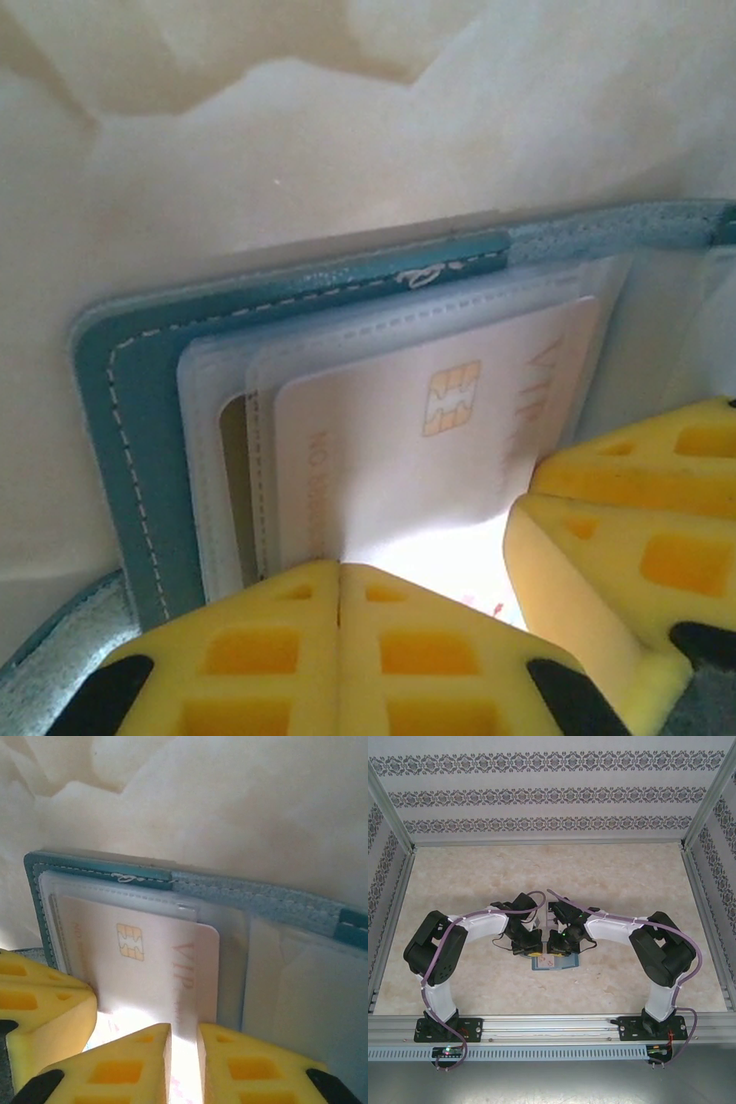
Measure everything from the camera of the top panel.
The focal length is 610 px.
finger alignment to the open card holder at (140,414) (millimeters) = left 23 and up 38
